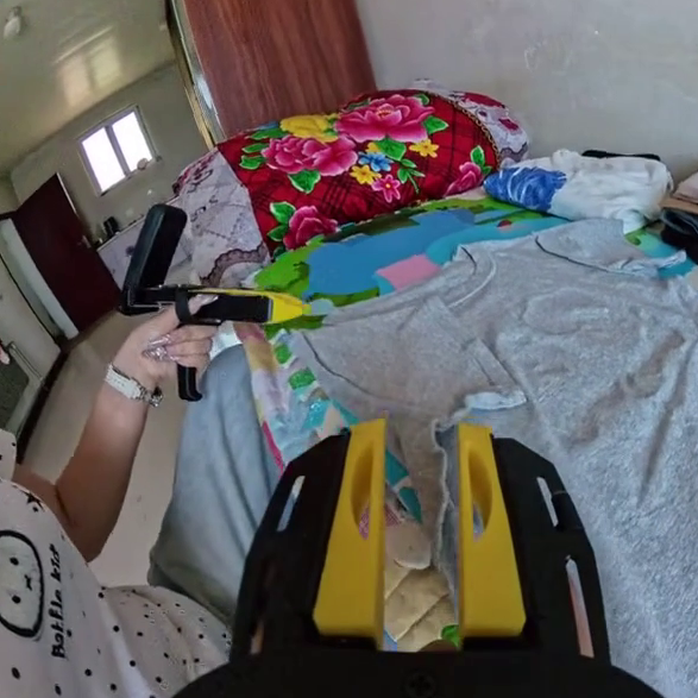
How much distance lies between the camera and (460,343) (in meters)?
0.34

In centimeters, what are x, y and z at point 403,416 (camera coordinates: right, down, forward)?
(4.6, 5.7, 28.0)

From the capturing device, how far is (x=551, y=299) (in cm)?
35.9

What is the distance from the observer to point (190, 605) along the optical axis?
0.31m

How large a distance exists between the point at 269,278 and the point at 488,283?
0.44m

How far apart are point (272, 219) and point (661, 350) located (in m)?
0.74

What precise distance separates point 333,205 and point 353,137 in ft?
1.00

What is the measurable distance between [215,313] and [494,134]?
38.43 inches

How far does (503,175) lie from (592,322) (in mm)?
591

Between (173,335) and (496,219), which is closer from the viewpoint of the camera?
(173,335)

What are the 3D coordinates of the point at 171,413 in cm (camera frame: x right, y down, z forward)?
(-88.5, 27.1, 155.5)

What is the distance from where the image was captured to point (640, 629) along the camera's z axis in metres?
0.08

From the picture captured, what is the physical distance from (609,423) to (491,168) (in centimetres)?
92.5

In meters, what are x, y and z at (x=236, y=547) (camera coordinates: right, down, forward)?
(-0.163, 0.251, 0.389)

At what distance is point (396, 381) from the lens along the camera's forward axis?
1.048 ft

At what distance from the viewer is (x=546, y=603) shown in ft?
0.15

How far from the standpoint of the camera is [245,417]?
459 mm

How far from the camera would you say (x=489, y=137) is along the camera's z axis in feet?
2.82

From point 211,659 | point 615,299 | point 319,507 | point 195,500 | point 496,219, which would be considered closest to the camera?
point 319,507

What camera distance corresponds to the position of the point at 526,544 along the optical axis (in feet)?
0.19

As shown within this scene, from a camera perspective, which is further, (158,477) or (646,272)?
(158,477)

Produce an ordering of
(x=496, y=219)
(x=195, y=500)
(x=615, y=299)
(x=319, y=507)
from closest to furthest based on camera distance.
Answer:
(x=319, y=507)
(x=615, y=299)
(x=195, y=500)
(x=496, y=219)

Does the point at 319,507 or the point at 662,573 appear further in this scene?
the point at 662,573
